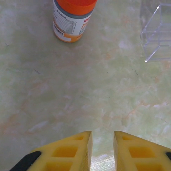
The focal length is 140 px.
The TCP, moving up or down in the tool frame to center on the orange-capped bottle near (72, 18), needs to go 6 cm up.
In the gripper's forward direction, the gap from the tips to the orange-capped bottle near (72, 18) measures 12 cm.
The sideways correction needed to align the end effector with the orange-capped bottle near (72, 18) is 4 cm left.
